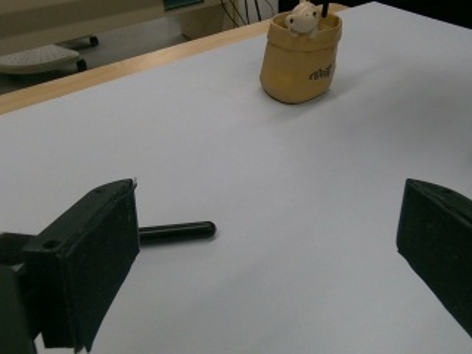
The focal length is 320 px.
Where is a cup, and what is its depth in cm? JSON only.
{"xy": [303, 56], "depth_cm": 31.9}
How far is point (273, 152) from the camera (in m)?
0.298
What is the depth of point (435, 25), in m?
0.532
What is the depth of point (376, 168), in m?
0.280
